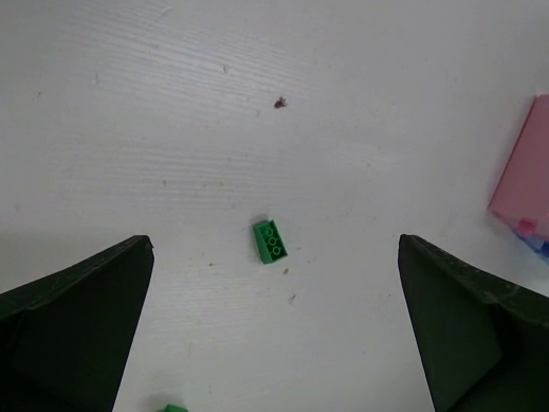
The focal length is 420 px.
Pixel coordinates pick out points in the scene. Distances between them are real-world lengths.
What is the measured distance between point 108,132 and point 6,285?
0.111m

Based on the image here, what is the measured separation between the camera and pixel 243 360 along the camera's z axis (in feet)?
1.161

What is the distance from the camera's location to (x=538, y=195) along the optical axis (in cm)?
45.5

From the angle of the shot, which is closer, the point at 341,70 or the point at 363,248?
the point at 341,70

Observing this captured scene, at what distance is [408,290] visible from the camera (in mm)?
139

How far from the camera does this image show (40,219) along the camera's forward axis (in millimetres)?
259

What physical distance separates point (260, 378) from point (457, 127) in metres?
0.327

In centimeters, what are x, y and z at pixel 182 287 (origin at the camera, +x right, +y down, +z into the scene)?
(-6.9, 6.1, 31.4)

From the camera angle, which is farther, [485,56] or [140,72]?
[485,56]

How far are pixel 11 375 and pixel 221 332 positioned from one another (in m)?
0.269

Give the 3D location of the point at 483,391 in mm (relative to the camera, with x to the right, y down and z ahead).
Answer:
(44, 39, 85)

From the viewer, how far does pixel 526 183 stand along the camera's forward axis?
473mm

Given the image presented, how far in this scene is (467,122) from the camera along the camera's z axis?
0.449 metres

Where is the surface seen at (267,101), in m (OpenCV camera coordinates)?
(-0.006, -0.082, 0.322)

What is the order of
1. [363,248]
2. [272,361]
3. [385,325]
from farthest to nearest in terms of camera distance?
[385,325]
[363,248]
[272,361]

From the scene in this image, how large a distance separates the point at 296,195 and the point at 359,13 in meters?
0.166

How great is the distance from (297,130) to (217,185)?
0.270ft

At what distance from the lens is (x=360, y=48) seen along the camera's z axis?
1.175 ft

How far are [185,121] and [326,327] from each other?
23.2 centimetres

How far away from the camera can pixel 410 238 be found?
138 millimetres

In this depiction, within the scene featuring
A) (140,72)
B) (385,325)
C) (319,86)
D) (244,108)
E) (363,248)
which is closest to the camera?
(140,72)

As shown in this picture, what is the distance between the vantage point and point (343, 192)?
14.82 inches

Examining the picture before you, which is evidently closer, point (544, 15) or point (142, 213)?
point (142, 213)
